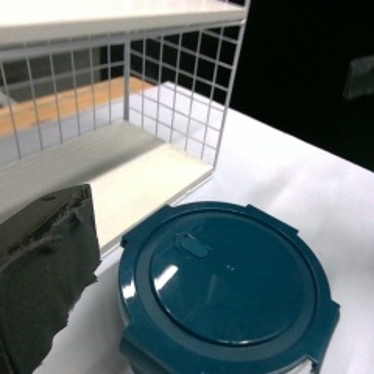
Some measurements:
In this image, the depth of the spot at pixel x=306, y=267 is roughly 24 centimetres.
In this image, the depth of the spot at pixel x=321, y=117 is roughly 89 centimetres.
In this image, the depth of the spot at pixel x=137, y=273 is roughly 22 centimetres.
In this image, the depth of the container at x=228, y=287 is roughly 22 centimetres.
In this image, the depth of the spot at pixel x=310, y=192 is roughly 43 centimetres.
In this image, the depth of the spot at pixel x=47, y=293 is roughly 7 centimetres.
